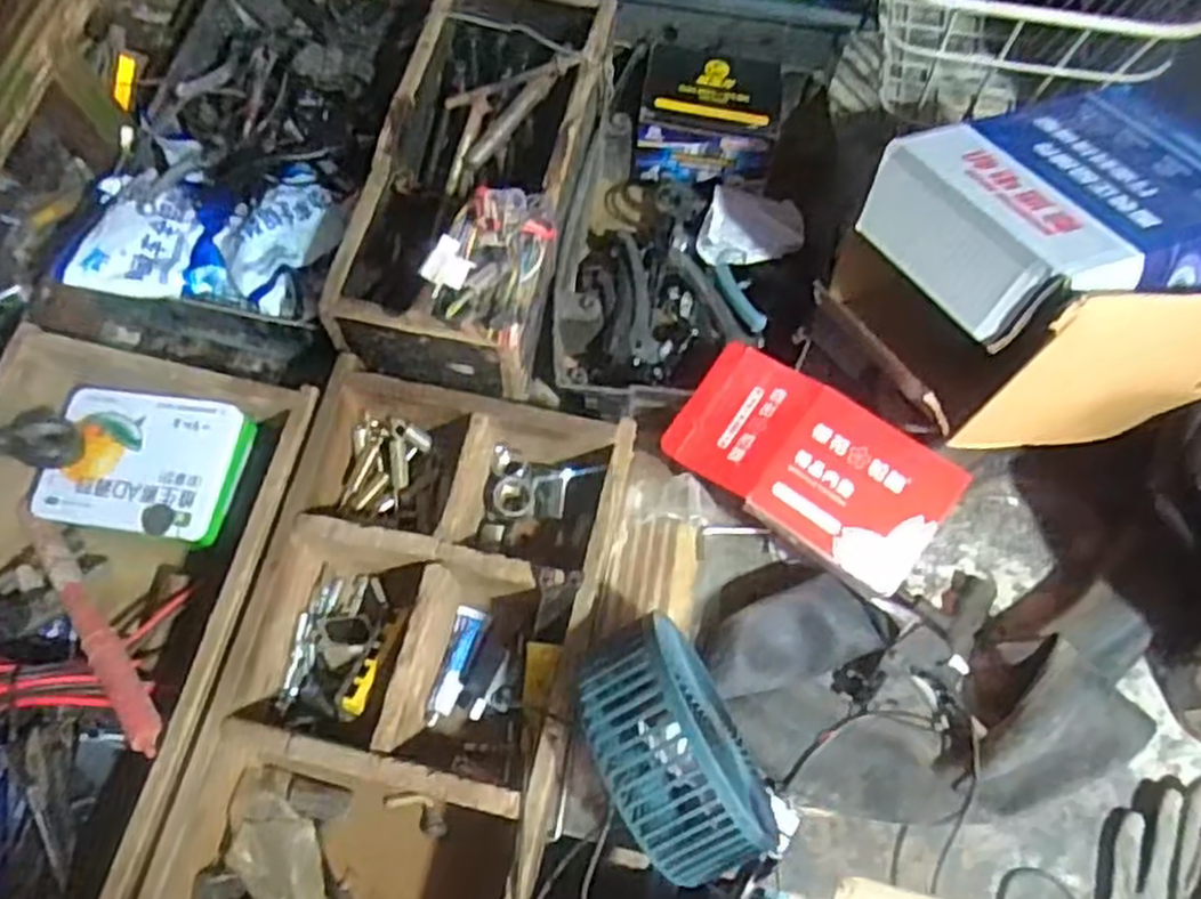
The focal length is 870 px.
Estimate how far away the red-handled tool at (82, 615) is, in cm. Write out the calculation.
Opposite edges: (26, 501), (157, 752)
True span across the view ≈ 20.2 cm
Span in the image = √((157 − 26)² + (752 − 501)²) = 283 px
Depth = focal length × true span / span in the image = 870 × 20.2 / 283 = 62.1 cm
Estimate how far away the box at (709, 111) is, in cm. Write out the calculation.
Opposite edges: (638, 113), (780, 113)
True span across the view ≈ 13.5 cm
Span in the image = 780 − 638 = 142 px
Depth = focal length × true span / span in the image = 870 × 13.5 / 142 = 82.7 cm
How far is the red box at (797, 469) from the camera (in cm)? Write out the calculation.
Opposite edges: (697, 389), (931, 540)
True span across the view ≈ 20.7 cm
Span in the image = √((931 − 697)² + (540 − 389)²) = 278 px
Depth = focal length × true span / span in the image = 870 × 20.7 / 278 = 64.8 cm
